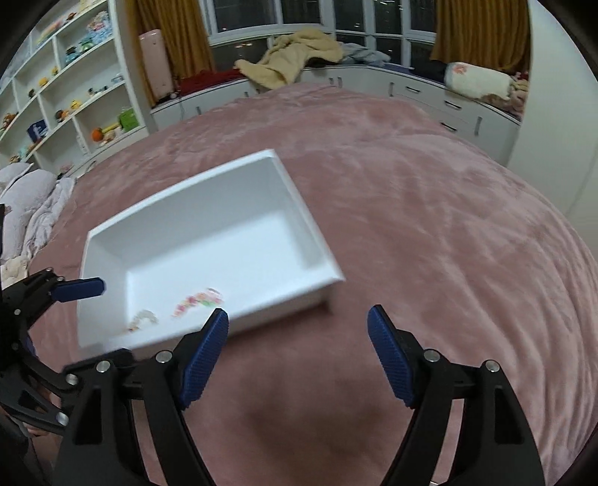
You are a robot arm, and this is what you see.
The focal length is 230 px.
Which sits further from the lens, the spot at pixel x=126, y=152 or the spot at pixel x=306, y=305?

The spot at pixel x=126, y=152 is further away.

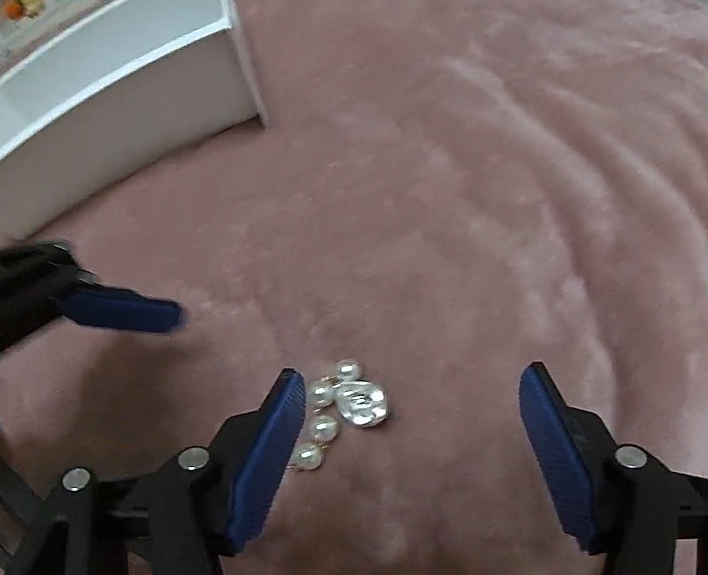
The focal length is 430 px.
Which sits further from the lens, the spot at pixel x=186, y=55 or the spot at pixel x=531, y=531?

The spot at pixel x=186, y=55 is further away.

